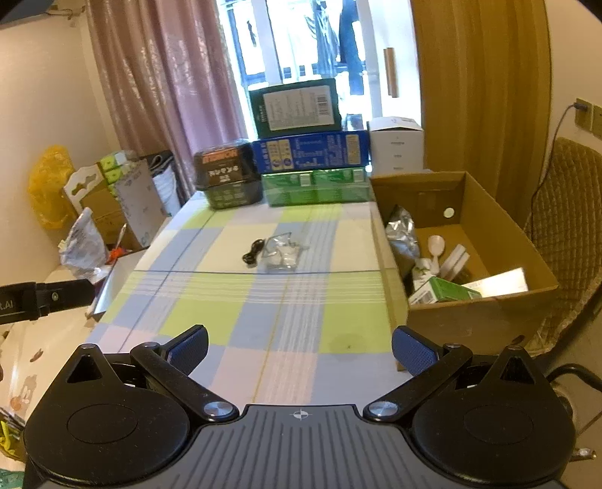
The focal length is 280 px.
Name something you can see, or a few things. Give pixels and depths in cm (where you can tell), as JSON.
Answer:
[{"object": "padded chair", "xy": [567, 210]}, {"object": "foil bag", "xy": [403, 236], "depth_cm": 48.0}, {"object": "small black cable", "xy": [253, 252]}, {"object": "green carton", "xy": [443, 291], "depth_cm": 26.7}, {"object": "open cardboard box", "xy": [465, 312], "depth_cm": 25.9}]

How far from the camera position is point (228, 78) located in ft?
4.41

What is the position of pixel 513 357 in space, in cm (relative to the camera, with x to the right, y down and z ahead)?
(6.8, 3.1, 6.7)

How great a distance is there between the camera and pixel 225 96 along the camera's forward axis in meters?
1.45

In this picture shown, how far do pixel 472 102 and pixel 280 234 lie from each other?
689 millimetres

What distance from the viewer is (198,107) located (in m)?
1.49

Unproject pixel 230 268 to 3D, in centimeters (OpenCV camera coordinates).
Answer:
(-14.6, 1.7, 57.7)

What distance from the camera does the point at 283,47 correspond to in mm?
1590

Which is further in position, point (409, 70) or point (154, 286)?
point (409, 70)

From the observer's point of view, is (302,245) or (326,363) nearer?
(326,363)

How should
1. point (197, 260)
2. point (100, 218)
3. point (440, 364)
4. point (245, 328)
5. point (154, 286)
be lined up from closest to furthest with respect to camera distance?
point (440, 364) → point (245, 328) → point (154, 286) → point (197, 260) → point (100, 218)

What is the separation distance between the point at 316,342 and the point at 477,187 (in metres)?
0.40

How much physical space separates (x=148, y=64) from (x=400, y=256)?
1.86 meters

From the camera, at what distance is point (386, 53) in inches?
33.83

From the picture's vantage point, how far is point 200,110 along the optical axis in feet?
4.93

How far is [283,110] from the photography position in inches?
22.63

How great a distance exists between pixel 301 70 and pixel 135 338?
6.863 feet

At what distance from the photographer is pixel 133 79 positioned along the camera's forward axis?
1.36 metres
